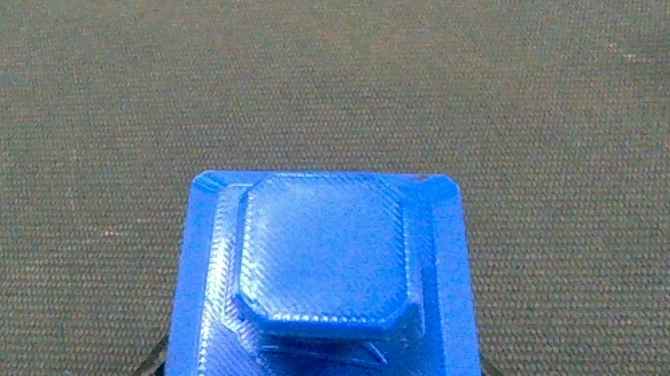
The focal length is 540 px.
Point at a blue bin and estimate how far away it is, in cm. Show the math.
Location: (323, 356)
Opposite edges: (173, 319), (474, 329)
Span in the image = sqrt((474 - 173)**2 + (329 - 319)**2) = 301 px
Actual span ~ 4.1 cm
Distance from the camera = focal length * actual span / span in the image = 540 * 4.1 / 301 = 7.4 cm
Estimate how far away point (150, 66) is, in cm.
20.7
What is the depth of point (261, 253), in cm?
7.0
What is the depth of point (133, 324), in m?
0.155
